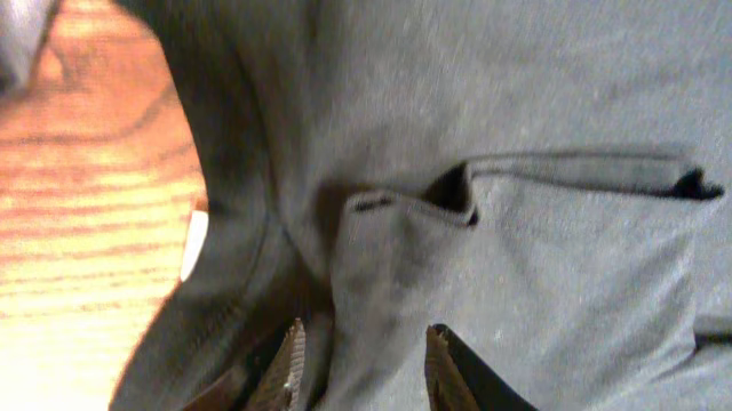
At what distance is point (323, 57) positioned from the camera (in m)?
0.108

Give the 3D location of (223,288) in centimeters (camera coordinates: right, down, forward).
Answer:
(-5.1, 2.9, 13.2)

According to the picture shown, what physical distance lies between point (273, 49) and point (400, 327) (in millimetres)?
107

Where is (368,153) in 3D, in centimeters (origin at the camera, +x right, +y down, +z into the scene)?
(0.0, -1.7, 12.2)

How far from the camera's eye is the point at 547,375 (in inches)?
6.47

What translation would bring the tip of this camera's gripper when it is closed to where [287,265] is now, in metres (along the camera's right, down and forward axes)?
(-0.027, -0.013, 0.036)

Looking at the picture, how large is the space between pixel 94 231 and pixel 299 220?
0.066m

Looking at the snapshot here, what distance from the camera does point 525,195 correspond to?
0.133m

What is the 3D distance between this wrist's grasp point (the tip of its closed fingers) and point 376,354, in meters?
0.056

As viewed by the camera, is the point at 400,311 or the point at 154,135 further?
the point at 400,311

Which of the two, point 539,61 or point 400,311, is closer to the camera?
point 539,61

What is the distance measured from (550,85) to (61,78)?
0.148 metres

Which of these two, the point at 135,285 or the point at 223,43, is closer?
the point at 223,43

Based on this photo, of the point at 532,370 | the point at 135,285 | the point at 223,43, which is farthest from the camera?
the point at 532,370

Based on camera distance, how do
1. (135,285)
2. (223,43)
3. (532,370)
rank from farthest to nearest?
(532,370) → (135,285) → (223,43)

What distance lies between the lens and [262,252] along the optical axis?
12.9 centimetres

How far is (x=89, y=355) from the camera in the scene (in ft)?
0.442

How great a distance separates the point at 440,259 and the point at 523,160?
4.6cm

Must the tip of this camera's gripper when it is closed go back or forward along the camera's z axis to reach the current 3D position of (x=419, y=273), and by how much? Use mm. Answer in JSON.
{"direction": "forward", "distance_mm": 41}

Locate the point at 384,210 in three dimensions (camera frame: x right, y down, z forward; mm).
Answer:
(6, 1, 129)

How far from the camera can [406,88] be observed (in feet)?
0.377

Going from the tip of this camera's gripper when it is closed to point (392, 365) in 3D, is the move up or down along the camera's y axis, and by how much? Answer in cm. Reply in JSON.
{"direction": "down", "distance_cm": 3.0}

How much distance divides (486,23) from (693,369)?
0.622 ft

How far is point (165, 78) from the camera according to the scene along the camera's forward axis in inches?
4.20

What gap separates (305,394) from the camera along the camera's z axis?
0.150 metres

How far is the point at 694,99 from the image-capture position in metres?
0.131

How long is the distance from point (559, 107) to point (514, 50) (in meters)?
0.026
